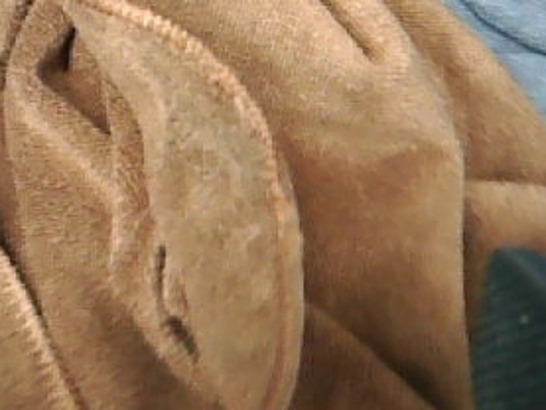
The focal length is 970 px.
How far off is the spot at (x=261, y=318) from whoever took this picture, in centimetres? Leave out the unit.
18.8
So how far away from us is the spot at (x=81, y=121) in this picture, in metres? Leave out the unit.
0.234
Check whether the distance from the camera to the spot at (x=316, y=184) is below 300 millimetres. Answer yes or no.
yes
